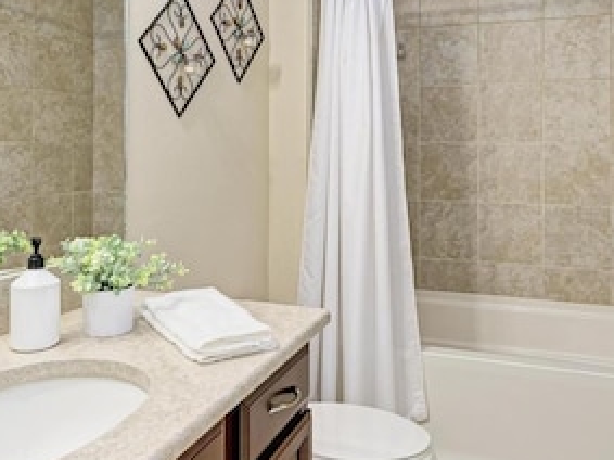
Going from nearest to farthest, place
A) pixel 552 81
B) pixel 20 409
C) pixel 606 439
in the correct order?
pixel 20 409, pixel 606 439, pixel 552 81

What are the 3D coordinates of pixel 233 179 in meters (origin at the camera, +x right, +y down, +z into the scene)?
(-0.26, -0.19, 2.09)

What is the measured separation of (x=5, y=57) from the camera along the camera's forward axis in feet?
3.92

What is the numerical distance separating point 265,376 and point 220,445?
0.51ft

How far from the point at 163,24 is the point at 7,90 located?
0.55 metres

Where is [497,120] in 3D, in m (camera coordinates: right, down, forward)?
(0.95, -0.56, 2.90)

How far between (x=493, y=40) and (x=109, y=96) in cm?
208

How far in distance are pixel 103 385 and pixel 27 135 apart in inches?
21.9

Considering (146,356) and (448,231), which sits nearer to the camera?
(146,356)

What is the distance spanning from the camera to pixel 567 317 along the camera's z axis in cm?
287

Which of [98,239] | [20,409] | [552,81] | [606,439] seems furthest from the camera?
[552,81]

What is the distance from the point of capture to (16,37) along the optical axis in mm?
1216

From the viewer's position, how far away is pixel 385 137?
2.23m

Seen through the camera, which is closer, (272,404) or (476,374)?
(272,404)

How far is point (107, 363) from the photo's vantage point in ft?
3.71

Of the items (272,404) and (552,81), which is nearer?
(272,404)

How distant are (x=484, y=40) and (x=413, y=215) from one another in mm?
970

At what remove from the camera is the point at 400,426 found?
1864 mm

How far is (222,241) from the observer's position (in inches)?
80.0

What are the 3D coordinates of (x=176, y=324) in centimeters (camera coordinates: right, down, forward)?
(-26, 18, 123)

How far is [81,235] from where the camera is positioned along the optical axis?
1.44 m

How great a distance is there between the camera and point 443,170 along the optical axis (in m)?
3.04

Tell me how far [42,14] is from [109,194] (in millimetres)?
449
